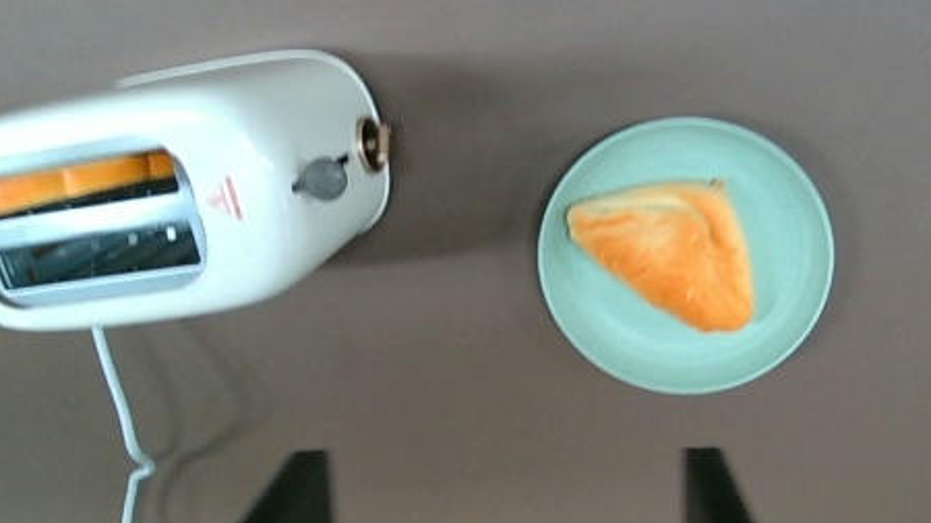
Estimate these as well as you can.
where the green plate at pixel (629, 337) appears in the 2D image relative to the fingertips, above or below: above
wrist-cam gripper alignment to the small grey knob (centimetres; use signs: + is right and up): [-12, 2]
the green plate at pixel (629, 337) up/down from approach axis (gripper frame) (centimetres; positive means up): -11
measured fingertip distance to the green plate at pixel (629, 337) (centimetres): 43
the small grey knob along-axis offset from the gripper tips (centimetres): 28
